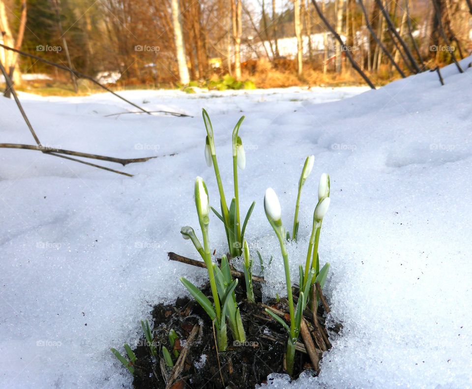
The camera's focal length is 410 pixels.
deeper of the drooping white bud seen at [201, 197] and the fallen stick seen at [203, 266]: the fallen stick
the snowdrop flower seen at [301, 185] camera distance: 26.7 cm
